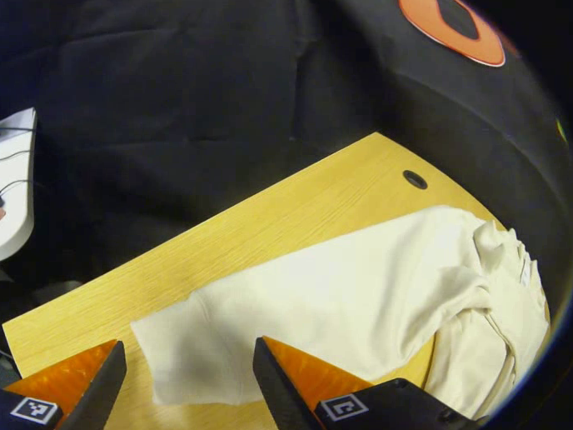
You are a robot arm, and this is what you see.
Prompt: Tell me how far into the scene the spot at <388, 307> sits, measured from the camera.
Response: 9.6 inches.

Prompt: Quick one: depth of the spot at <183, 271>?
Response: 8.1 inches.

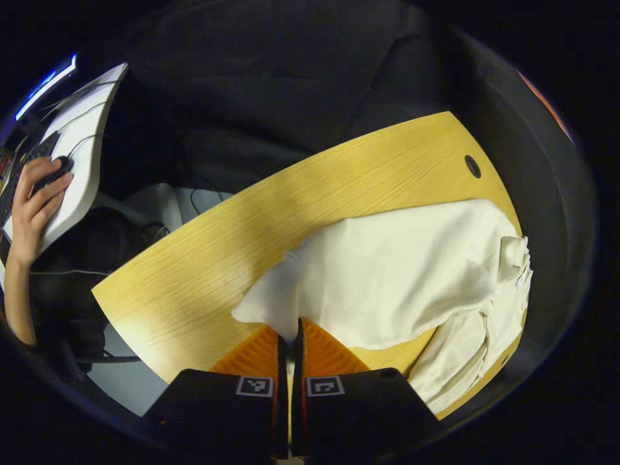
Prompt: Tell me how far into the scene the wooden desk near <244, 245> sits, measured from the camera.
Response: 6.3 inches.

Prompt: Quick one: depth of the cream garment near <399, 271>?
Response: 7.8 inches.

